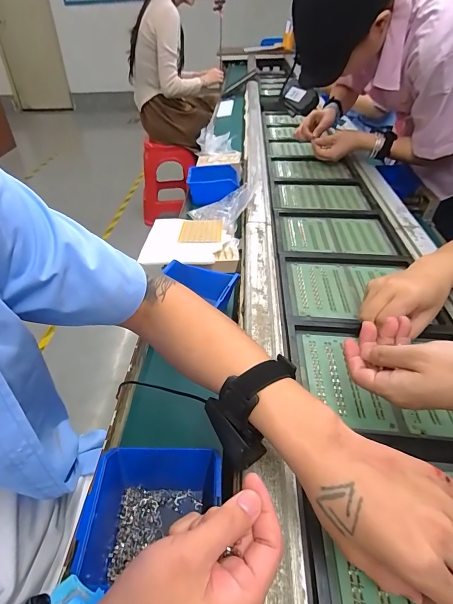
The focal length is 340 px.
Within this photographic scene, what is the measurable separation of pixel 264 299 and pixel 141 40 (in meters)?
1.795

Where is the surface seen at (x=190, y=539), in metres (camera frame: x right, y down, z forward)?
(-0.022, 0.146, 0.186)

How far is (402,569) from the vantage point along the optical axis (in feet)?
0.645

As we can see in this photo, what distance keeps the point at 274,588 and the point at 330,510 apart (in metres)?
0.075

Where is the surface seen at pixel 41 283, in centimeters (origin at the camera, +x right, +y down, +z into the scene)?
(-14.8, -1.1, 26.1)

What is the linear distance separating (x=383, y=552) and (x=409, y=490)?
43mm

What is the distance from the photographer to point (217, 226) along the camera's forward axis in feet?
2.606

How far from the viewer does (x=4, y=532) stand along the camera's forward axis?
26.9 cm

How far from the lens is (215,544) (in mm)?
186

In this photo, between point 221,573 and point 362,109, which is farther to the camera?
point 362,109

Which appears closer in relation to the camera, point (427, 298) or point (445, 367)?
point (445, 367)

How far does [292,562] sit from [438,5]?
3.225 ft

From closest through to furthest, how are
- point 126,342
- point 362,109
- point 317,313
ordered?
point 317,313 → point 126,342 → point 362,109

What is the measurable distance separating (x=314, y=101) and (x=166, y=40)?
1.259 m

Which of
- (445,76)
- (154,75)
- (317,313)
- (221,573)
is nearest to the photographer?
(221,573)

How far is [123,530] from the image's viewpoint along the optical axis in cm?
30.3

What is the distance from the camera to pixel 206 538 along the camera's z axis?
0.187 m

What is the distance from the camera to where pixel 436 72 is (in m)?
0.801

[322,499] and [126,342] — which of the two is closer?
[322,499]

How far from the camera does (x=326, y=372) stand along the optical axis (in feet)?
1.376

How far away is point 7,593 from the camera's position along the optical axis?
0.253 metres

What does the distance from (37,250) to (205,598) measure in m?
0.259

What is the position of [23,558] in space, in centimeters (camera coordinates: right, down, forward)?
(-19.7, 25.0, 27.8)
